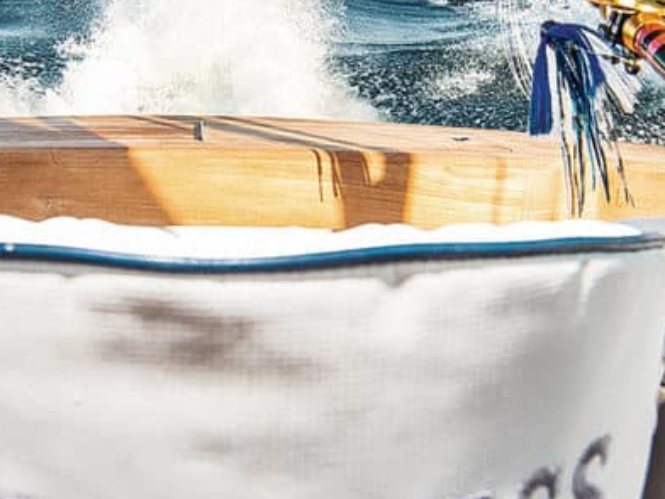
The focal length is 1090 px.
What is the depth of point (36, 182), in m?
1.18
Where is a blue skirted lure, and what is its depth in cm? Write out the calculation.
Pixel: (579, 111)
Edges: (558, 22), (606, 201)
Apparent size = sqrt((606 - 558)^2 + (201 - 22)^2) = 185 px
Physical size: about 15.0 cm
Distance = focal length * physical size / apparent size = 1090 * 15.0 / 185 = 88.4 cm
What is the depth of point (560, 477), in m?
0.46
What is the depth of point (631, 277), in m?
0.45
